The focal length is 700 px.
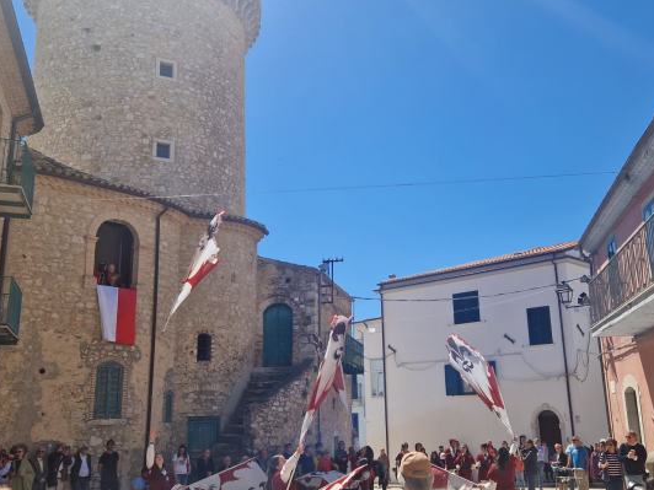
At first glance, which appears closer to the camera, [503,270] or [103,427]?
[103,427]

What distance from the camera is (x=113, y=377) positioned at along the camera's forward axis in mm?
19963

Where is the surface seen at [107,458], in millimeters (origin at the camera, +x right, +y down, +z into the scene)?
(-5288, 5158, 17100)

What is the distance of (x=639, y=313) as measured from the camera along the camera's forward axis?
12.5 meters

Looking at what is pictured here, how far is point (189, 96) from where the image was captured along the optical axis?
2691cm

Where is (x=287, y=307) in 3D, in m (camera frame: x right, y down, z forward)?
(-1.56, 2.45, 27.56)

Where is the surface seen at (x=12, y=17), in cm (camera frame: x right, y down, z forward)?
(-629, -456, 1414)

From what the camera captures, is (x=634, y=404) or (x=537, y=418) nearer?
(x=634, y=404)

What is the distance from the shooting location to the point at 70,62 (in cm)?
2625

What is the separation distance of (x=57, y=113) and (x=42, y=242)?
857 centimetres

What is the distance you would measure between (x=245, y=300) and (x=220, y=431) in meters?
4.65

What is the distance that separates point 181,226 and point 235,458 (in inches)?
305

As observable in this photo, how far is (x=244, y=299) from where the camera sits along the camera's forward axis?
25292 millimetres

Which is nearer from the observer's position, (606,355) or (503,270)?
(606,355)

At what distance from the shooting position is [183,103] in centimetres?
2667

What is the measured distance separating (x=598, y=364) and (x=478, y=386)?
1506 cm

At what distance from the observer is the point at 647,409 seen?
15.0 metres

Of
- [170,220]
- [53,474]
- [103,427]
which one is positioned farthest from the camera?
[170,220]

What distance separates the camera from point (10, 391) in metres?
17.8

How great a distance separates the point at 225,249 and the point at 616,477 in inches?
592

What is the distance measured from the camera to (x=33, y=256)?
62.7 ft

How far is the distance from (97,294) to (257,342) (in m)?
8.26

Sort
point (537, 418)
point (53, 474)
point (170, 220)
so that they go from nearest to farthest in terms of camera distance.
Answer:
point (53, 474) → point (170, 220) → point (537, 418)
